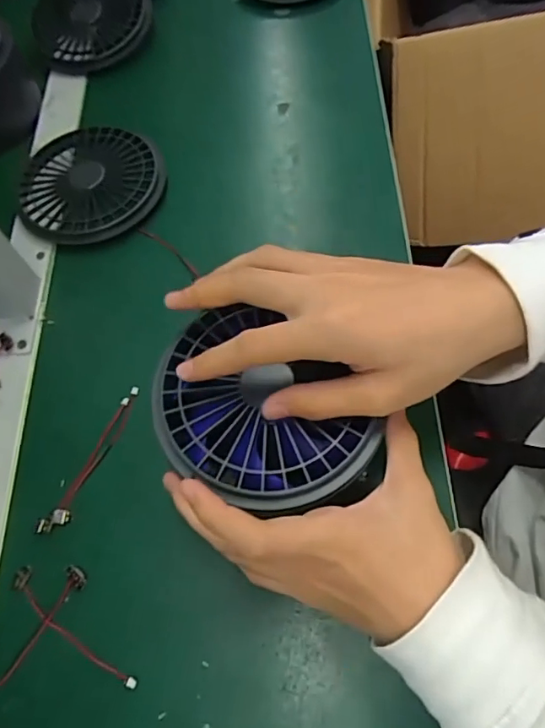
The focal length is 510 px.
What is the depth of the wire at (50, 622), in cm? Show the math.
Opposite edges: (0, 679), (137, 679)
True size ≈ 8.4 cm
Apparent size = 137 - 0 = 137 px
Distance from the camera = focal length × true size / apparent size = 510 × 8.4 / 137 = 31.3 cm
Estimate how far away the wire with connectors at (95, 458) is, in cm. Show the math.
Opposite edges: (139, 388), (39, 534)
True size ≈ 12.5 cm
Apparent size = √((139 - 39)² + (534 - 388)²) = 177 px
Distance from the camera = focal length × true size / apparent size = 510 × 12.5 / 177 = 36.0 cm
